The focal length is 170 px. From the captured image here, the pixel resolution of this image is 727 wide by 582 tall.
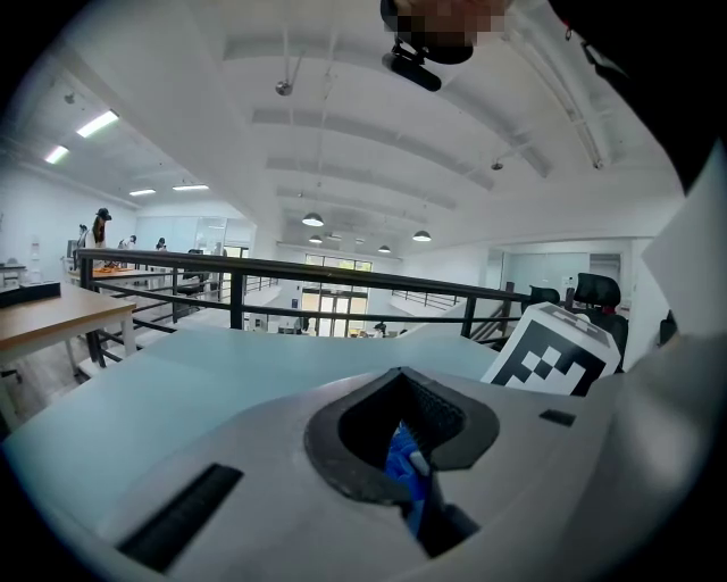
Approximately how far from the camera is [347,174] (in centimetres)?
402.5

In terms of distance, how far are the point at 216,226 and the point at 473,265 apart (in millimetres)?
7693

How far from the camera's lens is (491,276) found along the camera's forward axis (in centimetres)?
475.3

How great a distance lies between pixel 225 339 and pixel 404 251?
21.179ft

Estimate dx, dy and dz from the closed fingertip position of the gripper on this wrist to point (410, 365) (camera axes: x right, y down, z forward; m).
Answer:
(0.144, 0.188, 0.369)

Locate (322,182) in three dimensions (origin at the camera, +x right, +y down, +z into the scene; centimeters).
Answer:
(-110.7, -299.8, 438.5)

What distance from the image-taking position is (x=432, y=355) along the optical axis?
56.6 centimetres

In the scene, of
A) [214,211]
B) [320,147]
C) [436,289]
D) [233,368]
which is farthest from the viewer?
[214,211]

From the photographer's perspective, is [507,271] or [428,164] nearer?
[428,164]

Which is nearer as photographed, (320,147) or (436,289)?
(436,289)

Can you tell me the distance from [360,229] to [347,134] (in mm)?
3675

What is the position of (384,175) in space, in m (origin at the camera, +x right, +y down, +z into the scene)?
(0.635, -2.945, 4.020)

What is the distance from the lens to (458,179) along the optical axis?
3538 millimetres

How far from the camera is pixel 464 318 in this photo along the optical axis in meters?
1.060

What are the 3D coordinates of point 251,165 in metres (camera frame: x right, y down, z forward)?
(-2.517, -2.803, 3.034)

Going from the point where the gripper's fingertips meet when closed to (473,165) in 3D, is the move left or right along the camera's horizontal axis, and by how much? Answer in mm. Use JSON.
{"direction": "right", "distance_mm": 2585}

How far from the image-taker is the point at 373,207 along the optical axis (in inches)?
207.95

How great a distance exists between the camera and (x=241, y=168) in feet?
8.815

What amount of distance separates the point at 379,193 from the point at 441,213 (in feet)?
7.377

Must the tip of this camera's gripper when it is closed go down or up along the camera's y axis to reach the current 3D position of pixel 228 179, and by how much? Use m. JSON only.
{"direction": "up", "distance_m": 2.079}

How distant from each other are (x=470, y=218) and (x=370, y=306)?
14.791 feet

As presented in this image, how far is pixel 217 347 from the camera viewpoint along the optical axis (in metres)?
0.391

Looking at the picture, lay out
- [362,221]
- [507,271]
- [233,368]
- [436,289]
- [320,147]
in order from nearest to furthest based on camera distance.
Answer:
1. [233,368]
2. [436,289]
3. [320,147]
4. [507,271]
5. [362,221]

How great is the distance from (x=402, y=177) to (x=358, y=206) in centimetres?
170.4

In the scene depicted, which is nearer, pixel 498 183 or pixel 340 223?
pixel 498 183

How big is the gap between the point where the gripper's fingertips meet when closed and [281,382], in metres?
0.320

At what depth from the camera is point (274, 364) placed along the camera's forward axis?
1.277 feet
